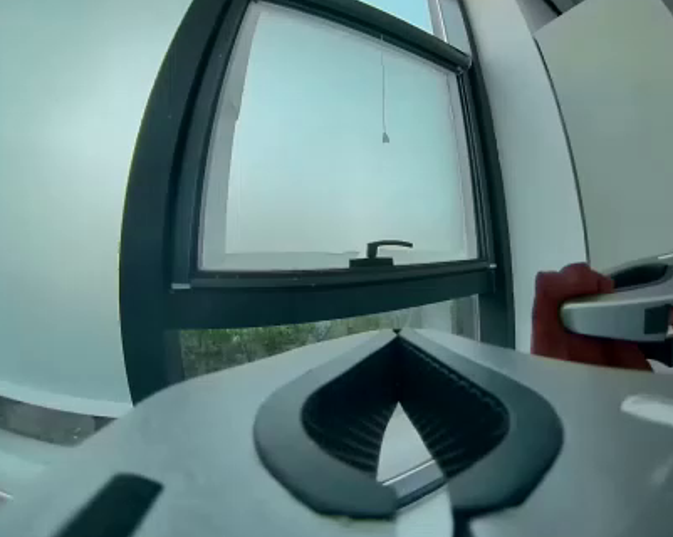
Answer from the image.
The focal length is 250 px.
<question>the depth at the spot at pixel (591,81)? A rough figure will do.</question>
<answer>~0.37 metres</answer>
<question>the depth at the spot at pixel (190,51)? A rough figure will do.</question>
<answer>~0.40 metres</answer>
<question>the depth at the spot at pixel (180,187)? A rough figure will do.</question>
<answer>~0.44 metres</answer>
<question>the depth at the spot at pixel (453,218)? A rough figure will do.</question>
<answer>~0.77 metres</answer>
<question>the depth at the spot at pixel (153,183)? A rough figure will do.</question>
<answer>~0.40 metres</answer>
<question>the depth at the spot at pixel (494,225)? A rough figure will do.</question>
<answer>~0.72 metres</answer>
